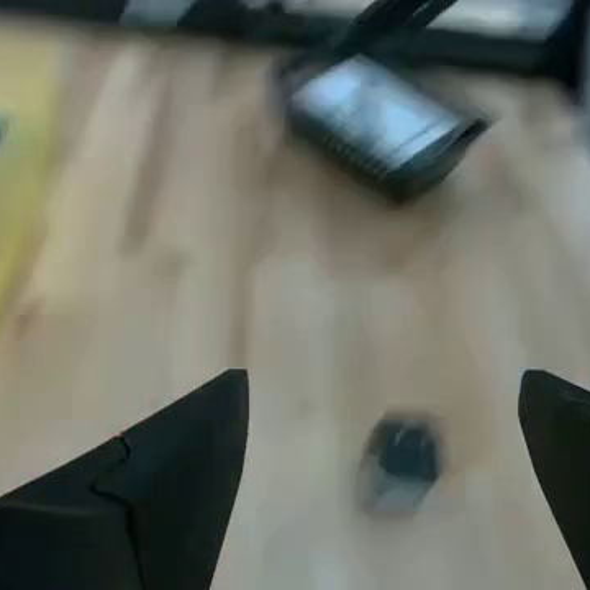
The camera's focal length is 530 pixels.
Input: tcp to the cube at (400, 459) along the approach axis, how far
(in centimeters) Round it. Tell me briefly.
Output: Looks like 11cm.
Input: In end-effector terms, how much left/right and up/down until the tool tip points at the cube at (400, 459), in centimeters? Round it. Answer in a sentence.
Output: Translate 2cm to the right and 10cm down.
